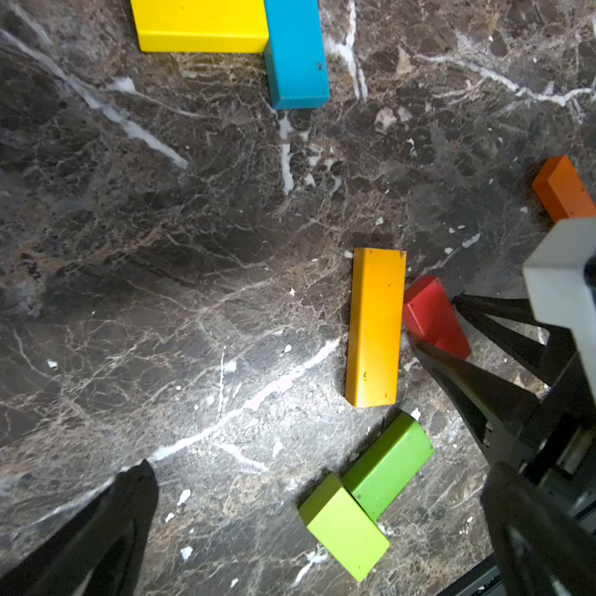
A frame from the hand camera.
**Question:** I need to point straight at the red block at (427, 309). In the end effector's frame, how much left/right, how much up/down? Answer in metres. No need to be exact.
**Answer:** Go 0.07 metres to the right and 0.02 metres down.

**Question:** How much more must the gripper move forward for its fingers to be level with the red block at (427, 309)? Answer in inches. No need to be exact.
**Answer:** 5 inches.

